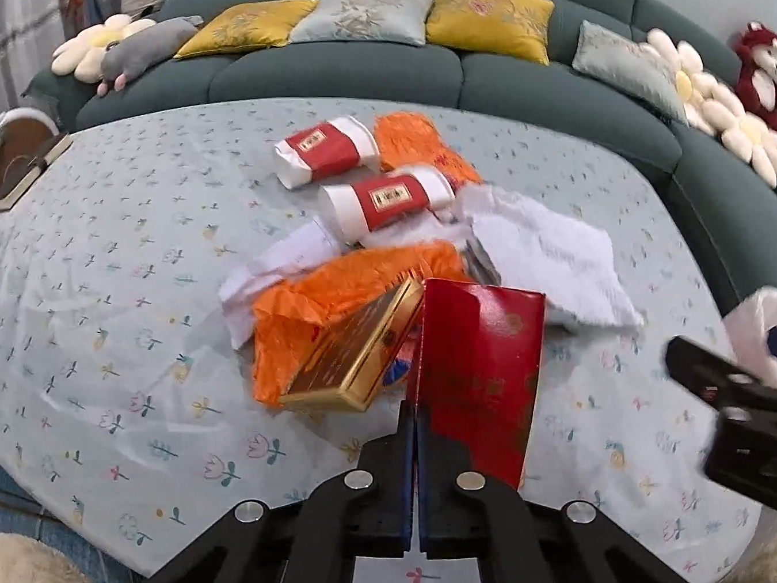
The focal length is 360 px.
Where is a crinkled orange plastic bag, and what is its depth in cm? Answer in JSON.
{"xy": [323, 301], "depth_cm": 21.1}
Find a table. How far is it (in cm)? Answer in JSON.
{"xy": [126, 265], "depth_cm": 24.0}
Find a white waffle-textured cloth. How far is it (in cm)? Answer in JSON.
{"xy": [553, 255], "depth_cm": 24.4}
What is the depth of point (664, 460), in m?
0.194
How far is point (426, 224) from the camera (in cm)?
25.3
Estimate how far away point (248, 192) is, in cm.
30.7
